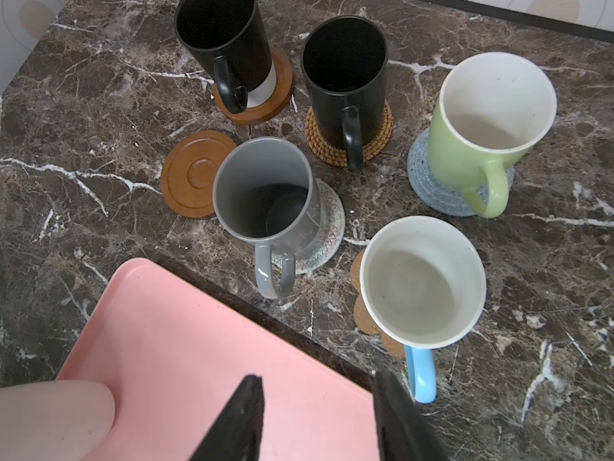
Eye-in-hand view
Is a white cup visible? Answer in JSON. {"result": true}
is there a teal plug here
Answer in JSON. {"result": false}
How much do the fingers need to go left or right to get in line with the whitish woven coaster seen at (328, 227), in cm? Answer in JSON. Count right as positive. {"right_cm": 1.4}
